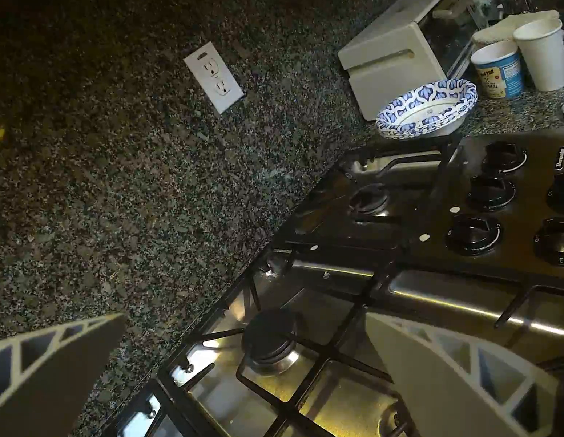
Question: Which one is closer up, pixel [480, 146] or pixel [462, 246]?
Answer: pixel [462, 246]

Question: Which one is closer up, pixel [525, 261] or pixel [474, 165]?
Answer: pixel [525, 261]

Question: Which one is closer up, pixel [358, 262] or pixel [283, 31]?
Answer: pixel [358, 262]

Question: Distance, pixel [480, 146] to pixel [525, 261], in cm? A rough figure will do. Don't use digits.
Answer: twenty-five centimetres

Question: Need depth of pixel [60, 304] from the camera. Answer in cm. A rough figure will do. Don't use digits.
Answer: forty-six centimetres

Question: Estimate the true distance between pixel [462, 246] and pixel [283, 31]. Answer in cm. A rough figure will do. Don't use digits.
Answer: fifty-six centimetres

